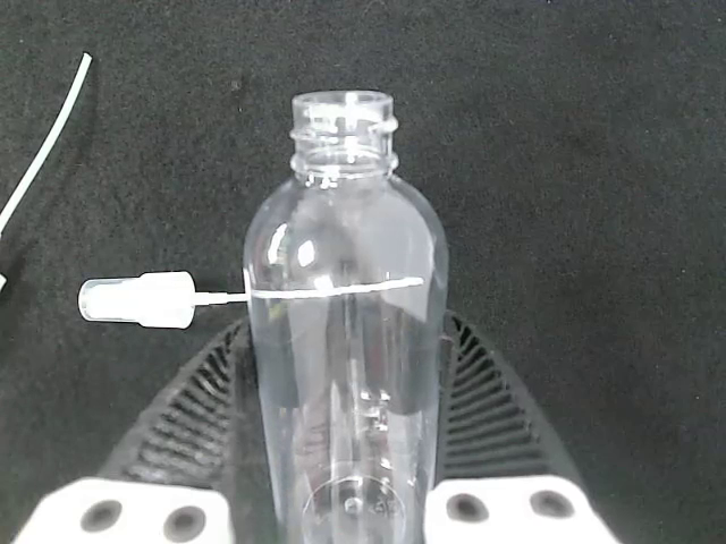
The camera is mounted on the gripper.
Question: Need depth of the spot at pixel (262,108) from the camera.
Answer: 229 mm.

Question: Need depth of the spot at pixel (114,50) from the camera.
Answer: 235 mm.

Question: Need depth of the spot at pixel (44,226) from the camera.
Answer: 226 mm.

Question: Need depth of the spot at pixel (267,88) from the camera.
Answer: 230 mm.

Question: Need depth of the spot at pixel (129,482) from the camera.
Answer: 95 mm.

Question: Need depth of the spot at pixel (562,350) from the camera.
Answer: 210 mm.

